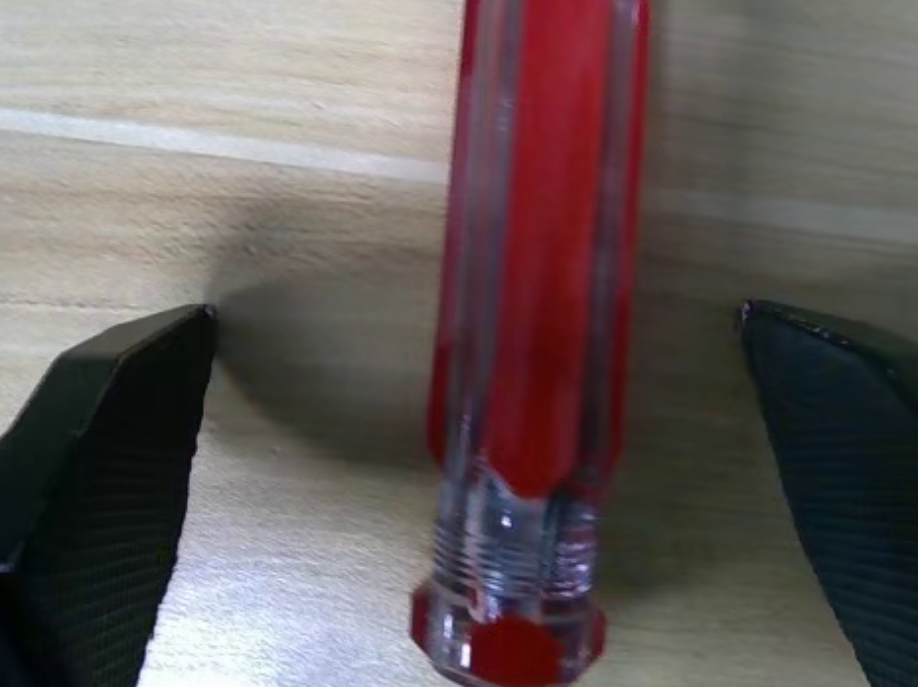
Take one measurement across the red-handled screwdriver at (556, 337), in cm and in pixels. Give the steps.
Real size: about 2.2 cm
Edge pixels: (436, 328), (629, 344)
Size in pixels = sqrt((629 - 436)^2 + (344 - 328)^2) = 194 px
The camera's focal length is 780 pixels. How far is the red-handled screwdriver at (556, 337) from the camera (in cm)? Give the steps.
Depth = focal length * real size / size in pixels = 780 * 2.2 / 194 = 8.8 cm
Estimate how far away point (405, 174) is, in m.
0.105
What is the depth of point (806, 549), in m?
0.085
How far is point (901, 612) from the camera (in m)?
0.070
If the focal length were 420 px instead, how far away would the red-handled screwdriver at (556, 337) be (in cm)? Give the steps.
Depth = focal length * real size / size in pixels = 420 * 2.2 / 194 = 4.8 cm
